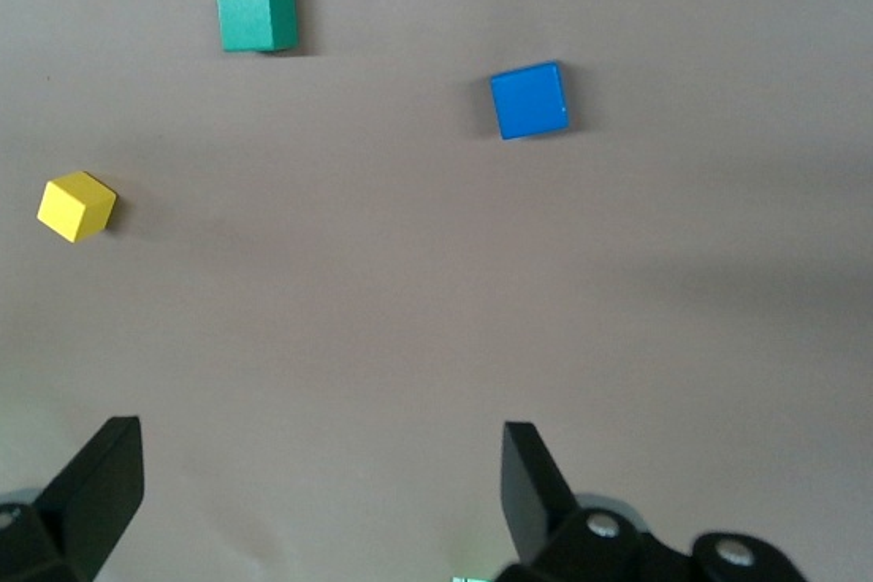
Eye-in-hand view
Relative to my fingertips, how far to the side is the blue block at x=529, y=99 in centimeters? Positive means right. +13.4
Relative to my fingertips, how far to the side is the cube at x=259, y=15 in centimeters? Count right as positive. -7.6
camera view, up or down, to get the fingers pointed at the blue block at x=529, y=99 up
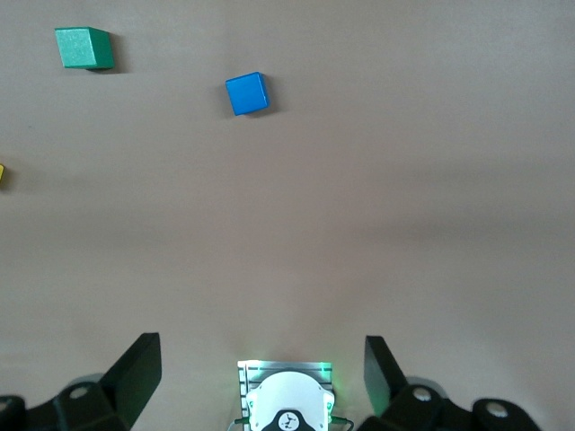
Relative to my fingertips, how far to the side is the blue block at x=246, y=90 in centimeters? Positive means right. -4.7
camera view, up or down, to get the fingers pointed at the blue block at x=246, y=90 up
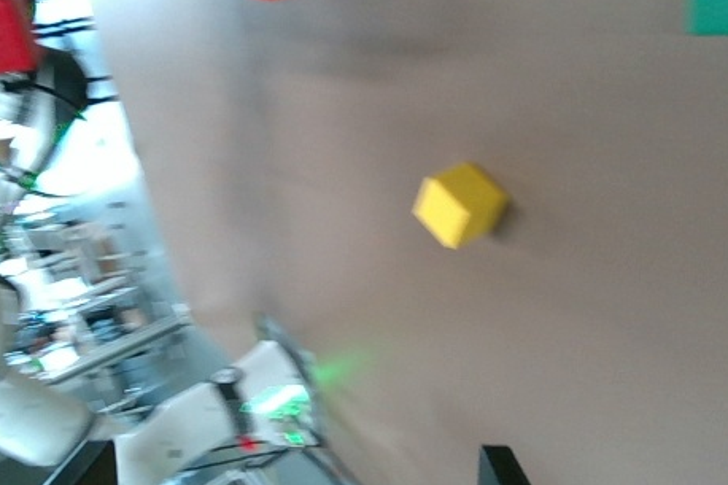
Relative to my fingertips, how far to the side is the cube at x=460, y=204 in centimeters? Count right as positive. +11.0
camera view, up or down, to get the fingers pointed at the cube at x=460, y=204 up
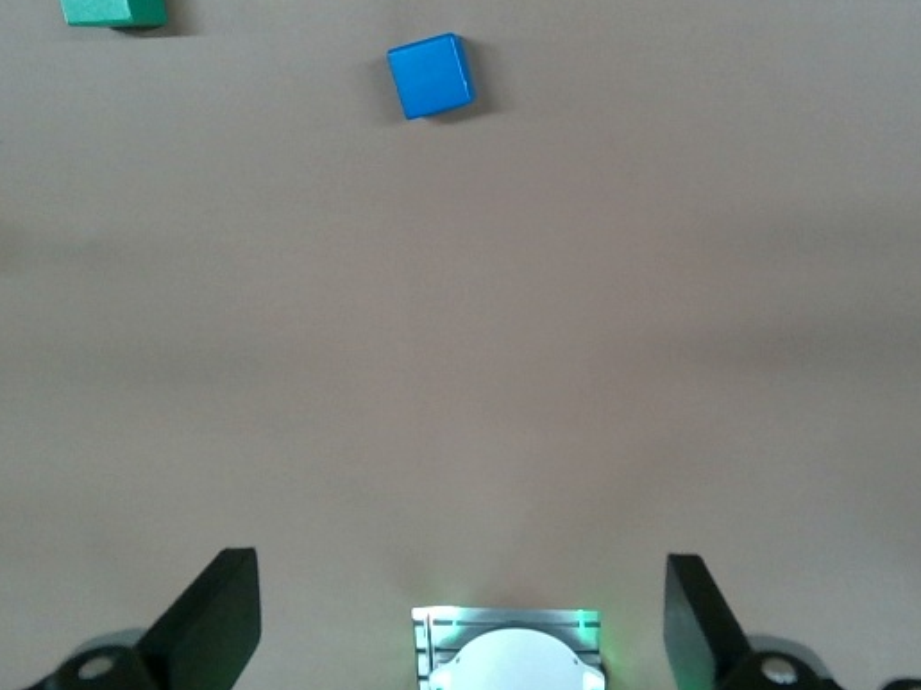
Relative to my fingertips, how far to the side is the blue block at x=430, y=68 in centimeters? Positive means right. -4.7
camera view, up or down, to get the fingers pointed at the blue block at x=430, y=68 up
